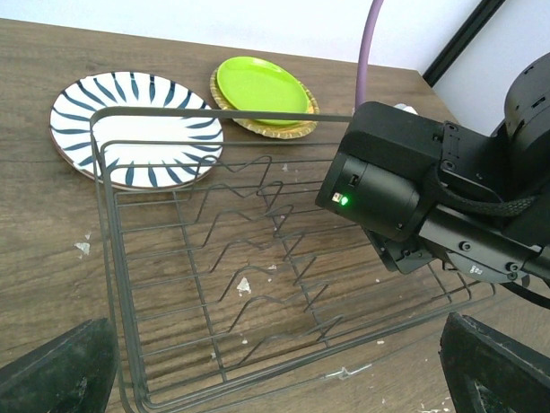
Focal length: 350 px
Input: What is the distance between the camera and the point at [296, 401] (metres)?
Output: 0.326 m
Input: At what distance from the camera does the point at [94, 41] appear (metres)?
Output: 0.518 m
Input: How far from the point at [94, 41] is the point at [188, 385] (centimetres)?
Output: 49.3 cm
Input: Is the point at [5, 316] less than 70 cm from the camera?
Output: yep
